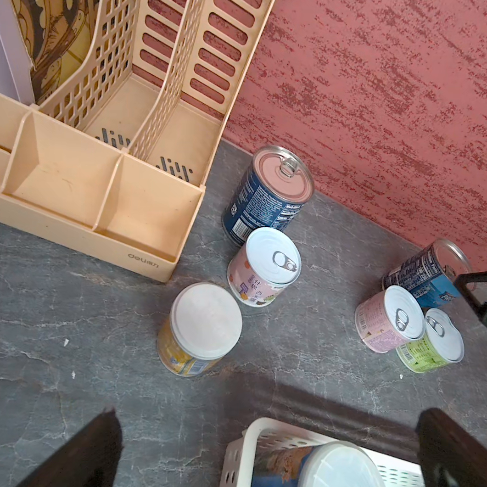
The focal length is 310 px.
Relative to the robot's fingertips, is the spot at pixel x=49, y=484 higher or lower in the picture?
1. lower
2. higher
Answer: 1. lower
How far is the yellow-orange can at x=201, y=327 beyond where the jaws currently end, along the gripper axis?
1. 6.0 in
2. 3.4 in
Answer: 1. 6.0 in
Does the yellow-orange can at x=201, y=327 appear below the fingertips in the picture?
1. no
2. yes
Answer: 1. no
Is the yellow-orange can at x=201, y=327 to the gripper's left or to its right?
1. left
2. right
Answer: 1. left
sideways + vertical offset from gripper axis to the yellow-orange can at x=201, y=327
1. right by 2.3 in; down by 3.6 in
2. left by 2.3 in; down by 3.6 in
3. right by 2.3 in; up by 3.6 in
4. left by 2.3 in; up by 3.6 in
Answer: 2. left by 2.3 in; down by 3.6 in
